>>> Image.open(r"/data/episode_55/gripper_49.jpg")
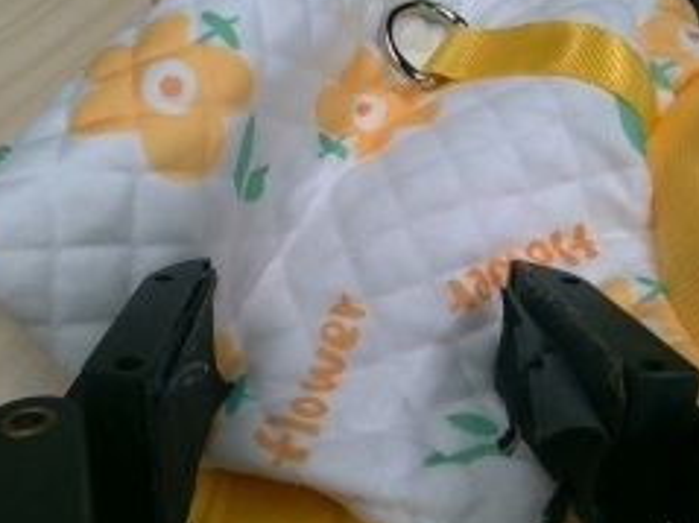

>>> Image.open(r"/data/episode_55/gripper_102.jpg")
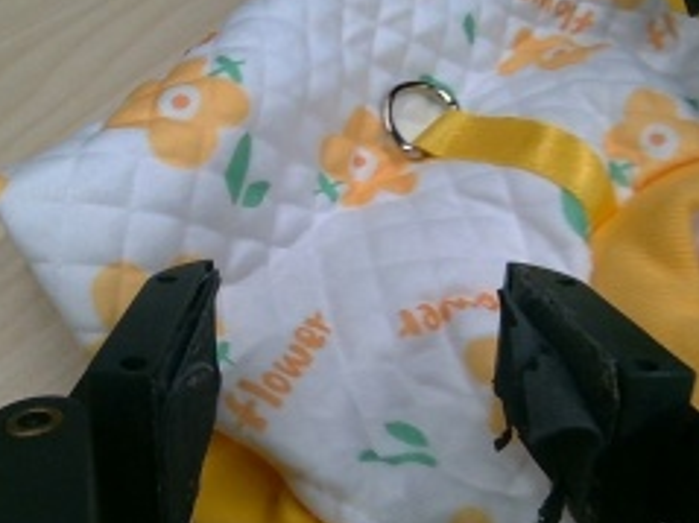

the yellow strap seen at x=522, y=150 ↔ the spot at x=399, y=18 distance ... 5.0cm
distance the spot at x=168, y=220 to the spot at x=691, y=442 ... 7.9cm
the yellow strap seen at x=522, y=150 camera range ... 14.8cm
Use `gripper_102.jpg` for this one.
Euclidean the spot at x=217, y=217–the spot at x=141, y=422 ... 5.0cm
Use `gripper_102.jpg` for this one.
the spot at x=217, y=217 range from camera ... 11.0cm
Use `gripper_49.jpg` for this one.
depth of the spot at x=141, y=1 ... 16.9cm
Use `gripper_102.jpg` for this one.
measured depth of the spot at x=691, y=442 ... 6.7cm
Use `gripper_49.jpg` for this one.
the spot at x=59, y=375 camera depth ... 11.6cm
